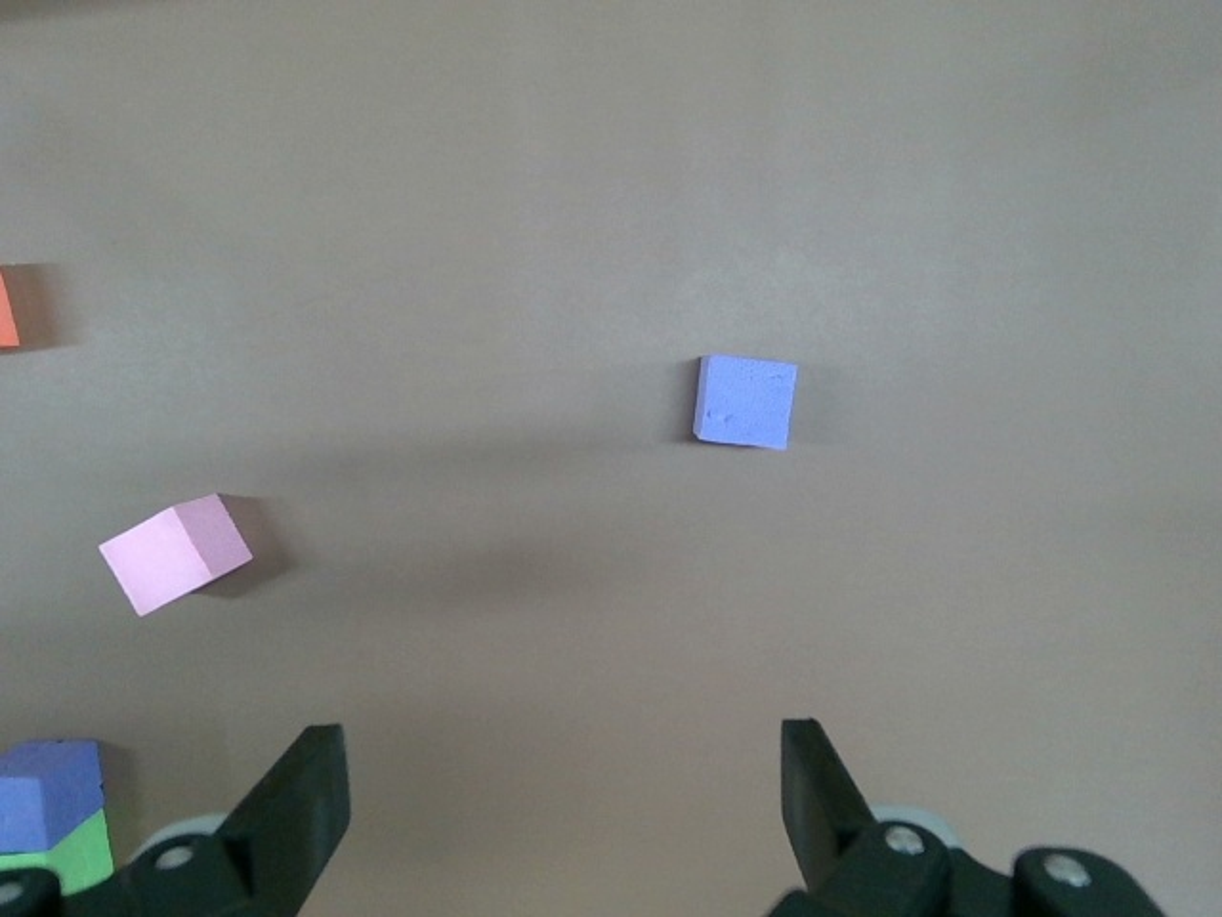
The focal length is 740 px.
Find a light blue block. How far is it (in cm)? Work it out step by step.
Position in the image: (745, 400)
Opposite edges: (697, 396), (792, 406)
Size in pixels = sqrt((792 - 697)^2 + (406 - 396)^2) = 96 px
Actual size ≈ 6.5 cm
Distance from the camera = focal length * actual size / size in pixels = 740 * 6.5 / 96 = 50.1 cm
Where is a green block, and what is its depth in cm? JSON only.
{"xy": [83, 860], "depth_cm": 58.5}
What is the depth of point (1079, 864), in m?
0.095
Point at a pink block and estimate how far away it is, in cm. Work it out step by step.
Position in the image: (188, 545)
Opposite edges: (156, 515), (195, 589)
Size in pixels = sqrt((195 - 156)^2 + (589 - 515)^2) = 84 px
Actual size ≈ 5.9 cm
Distance from the camera = focal length * actual size / size in pixels = 740 * 5.9 / 84 = 52.0 cm
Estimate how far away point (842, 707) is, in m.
0.591
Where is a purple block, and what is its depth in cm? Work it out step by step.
Position in the image: (48, 778)
Opposite edges: (51, 742), (51, 849)
Size in pixels = 849 - 742 = 107 px
Actual size ≈ 8.2 cm
Distance from the camera = focal length * actual size / size in pixels = 740 * 8.2 / 107 = 56.7 cm
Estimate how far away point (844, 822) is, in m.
0.114
